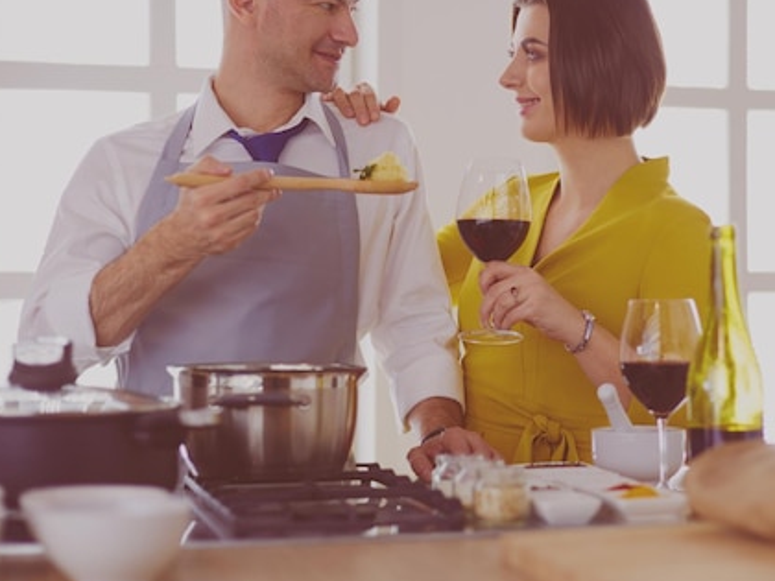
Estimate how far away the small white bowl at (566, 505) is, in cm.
130.0
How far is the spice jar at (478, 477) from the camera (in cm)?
136.8
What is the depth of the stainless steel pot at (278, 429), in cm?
151.6
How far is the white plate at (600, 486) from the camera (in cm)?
138.7
